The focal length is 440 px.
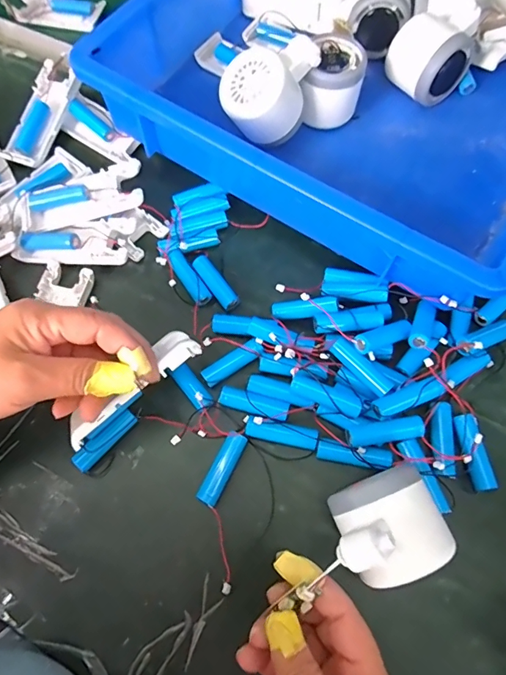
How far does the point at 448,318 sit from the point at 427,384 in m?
0.066

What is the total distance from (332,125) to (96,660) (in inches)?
17.31

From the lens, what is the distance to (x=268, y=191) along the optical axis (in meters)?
0.375

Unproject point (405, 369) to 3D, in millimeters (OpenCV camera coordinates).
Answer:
(112, 24, 323)

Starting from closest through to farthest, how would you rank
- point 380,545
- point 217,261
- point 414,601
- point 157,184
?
point 380,545 → point 414,601 → point 217,261 → point 157,184

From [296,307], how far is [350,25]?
0.932ft

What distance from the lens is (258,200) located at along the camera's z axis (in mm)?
378

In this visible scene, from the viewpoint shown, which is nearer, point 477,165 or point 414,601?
point 414,601

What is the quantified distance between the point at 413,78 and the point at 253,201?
0.606 feet

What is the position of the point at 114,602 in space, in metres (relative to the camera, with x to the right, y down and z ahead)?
(-0.088, 0.169, 0.278)

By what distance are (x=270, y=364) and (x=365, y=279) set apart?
101 millimetres

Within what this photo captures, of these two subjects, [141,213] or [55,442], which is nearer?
[55,442]

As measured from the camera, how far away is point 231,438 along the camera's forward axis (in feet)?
1.004

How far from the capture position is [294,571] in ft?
0.788

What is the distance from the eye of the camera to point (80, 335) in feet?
0.846

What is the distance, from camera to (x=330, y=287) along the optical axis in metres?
0.345

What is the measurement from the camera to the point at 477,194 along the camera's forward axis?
1.222ft

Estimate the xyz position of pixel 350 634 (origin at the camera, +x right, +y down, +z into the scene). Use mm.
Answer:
(50, 153, 226)

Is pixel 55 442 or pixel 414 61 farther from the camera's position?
pixel 414 61

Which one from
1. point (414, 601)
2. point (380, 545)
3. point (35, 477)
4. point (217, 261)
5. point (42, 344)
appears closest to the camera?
point (380, 545)

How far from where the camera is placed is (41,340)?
0.815 ft

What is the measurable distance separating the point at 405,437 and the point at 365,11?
0.380 m

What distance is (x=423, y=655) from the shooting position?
266 millimetres
